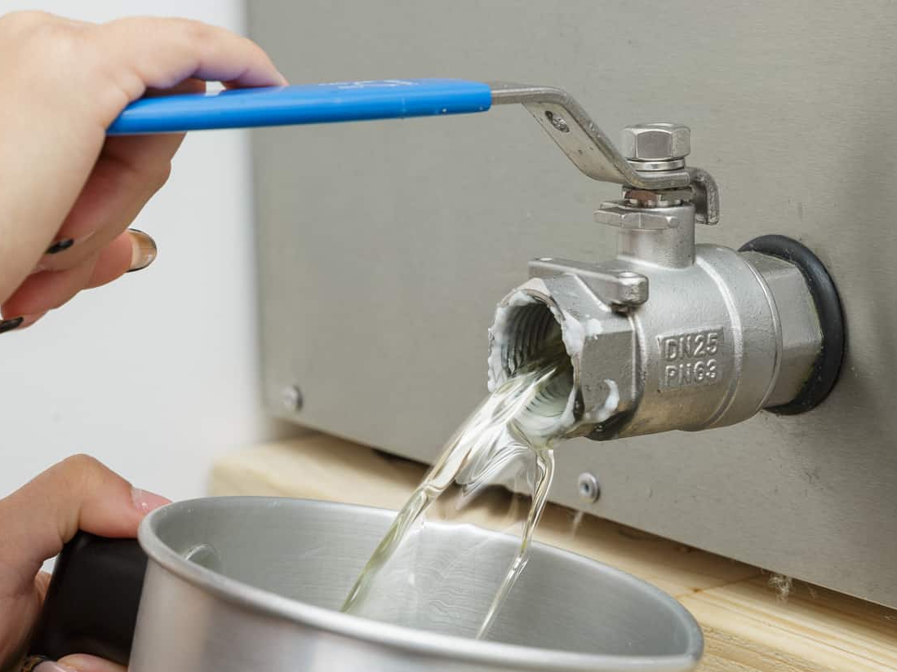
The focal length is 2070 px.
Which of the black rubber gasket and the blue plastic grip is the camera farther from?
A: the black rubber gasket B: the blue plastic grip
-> A
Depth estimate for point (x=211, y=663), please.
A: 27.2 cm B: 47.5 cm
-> B
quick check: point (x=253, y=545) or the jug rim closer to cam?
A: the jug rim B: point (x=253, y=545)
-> A
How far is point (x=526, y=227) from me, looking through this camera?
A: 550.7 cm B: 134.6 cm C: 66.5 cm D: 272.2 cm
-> C
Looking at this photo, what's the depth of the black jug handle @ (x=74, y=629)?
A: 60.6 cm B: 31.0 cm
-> A
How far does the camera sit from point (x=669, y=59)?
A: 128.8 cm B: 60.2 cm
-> B
